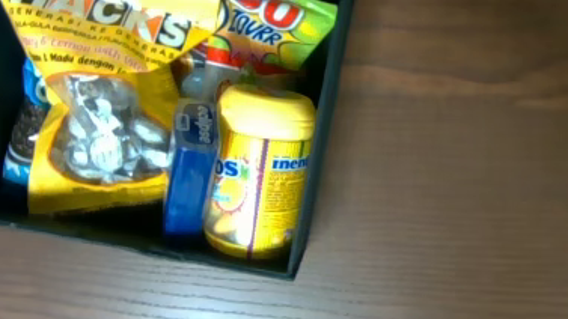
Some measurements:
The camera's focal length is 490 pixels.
Which is closer to the camera if you compare the surface at 94,253 and the surface at 77,173?
the surface at 77,173
Which is closer to the camera if you compare the surface at 458,0 and the surface at 270,134?
the surface at 270,134
I want to know how far the surface at 470,35 is from the camera.
33.1 cm
What is the distance between the camera and the surface at 467,42?
33.1 cm
What is the depth value of the surface at 18,273?
36.5 cm
